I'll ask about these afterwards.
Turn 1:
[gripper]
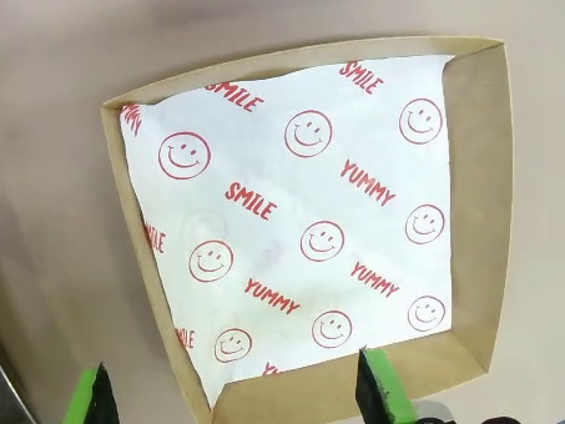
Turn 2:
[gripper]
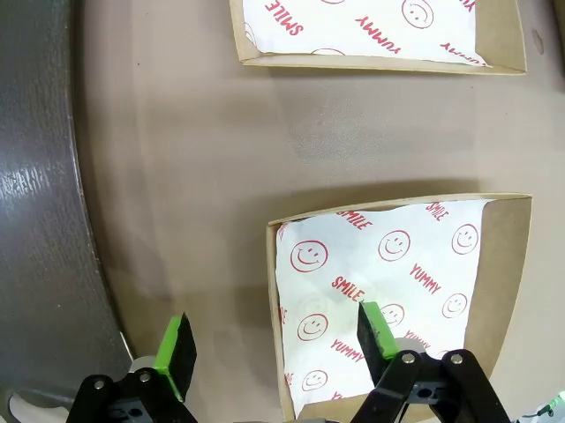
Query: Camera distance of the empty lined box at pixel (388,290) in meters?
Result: 0.165 m
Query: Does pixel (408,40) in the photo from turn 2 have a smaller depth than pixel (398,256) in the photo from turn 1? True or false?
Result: true
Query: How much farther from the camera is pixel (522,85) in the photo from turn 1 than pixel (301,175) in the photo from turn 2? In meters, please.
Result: 0.024 m
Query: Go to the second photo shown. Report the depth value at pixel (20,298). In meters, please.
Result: 0.152 m
